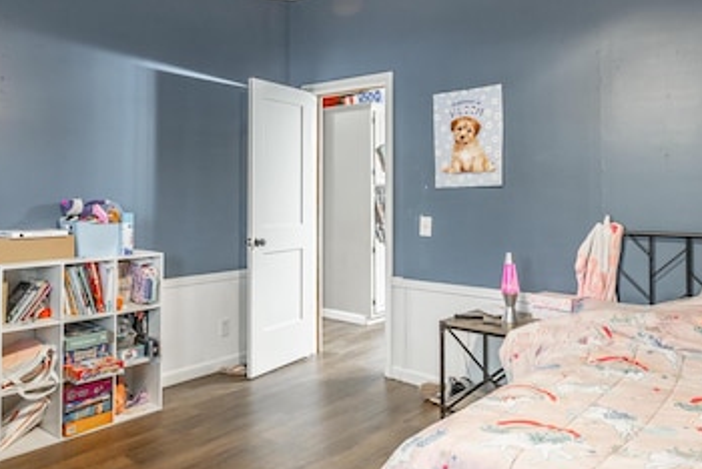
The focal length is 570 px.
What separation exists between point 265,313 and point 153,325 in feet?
2.73

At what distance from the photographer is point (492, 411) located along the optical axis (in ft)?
5.41

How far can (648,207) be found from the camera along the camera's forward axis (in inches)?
115

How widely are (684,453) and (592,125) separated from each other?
78.5 inches

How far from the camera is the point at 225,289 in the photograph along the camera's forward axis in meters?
4.02

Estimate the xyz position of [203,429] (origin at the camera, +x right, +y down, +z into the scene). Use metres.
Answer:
(-0.80, 1.03, 3.10)

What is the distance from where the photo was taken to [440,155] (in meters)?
3.56

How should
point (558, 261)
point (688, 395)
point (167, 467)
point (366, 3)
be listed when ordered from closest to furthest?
point (688, 395) → point (167, 467) → point (558, 261) → point (366, 3)

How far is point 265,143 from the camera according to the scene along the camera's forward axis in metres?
3.80

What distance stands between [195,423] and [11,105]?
2041 mm

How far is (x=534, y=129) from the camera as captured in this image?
322 cm

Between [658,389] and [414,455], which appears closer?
[414,455]

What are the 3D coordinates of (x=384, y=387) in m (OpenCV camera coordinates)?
(0.18, 0.95, 3.78)

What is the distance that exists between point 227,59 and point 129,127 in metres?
0.91

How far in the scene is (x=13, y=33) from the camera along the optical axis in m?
2.94

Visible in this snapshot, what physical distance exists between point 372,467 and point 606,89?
2.17m

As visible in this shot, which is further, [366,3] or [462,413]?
[366,3]

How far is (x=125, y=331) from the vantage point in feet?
10.8

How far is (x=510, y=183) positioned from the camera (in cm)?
332

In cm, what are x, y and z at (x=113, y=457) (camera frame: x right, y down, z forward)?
(-116, 107, 276)

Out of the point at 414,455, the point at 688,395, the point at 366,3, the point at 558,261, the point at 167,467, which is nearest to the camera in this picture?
the point at 414,455

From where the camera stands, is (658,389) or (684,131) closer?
(658,389)

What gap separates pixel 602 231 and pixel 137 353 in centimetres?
259
